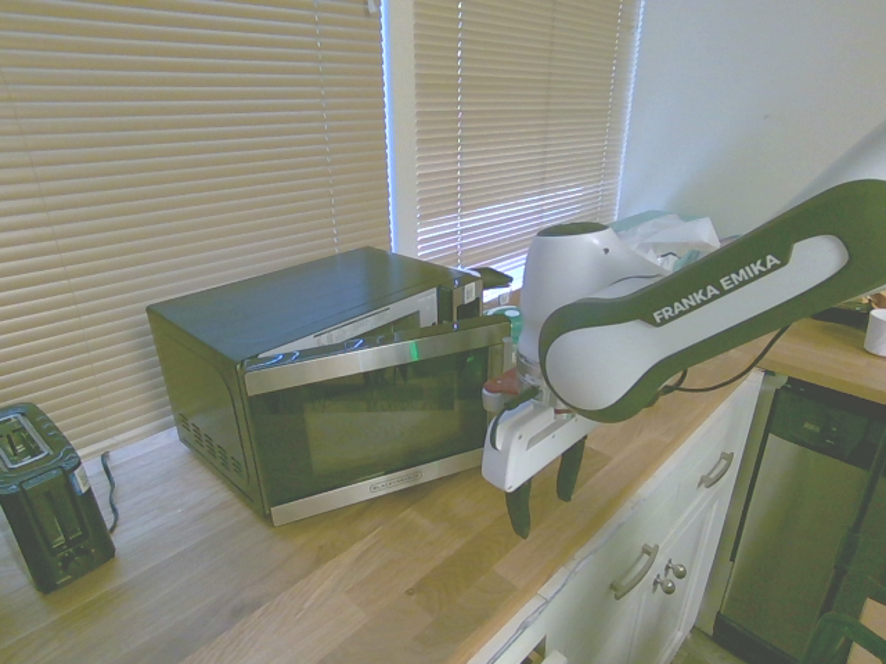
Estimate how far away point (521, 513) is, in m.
0.61
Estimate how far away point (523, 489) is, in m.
0.58
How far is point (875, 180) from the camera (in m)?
0.31
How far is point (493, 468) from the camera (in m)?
0.55
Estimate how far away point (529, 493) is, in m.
0.60
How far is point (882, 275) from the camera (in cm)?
31.1
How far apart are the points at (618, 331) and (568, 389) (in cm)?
6.1
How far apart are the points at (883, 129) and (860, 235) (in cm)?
8.1
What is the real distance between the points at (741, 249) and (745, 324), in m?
0.05
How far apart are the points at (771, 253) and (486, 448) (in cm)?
31.3
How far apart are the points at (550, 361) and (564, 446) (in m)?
0.21
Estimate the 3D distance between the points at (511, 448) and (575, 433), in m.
0.12
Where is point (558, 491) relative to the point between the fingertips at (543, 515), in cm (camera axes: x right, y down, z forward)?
2.4, -2.1, 2.6
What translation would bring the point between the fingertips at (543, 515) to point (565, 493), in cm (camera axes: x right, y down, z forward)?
3.0, -2.1, 1.9
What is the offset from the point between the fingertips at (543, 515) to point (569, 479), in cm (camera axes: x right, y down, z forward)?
3.3, -4.1, 0.7
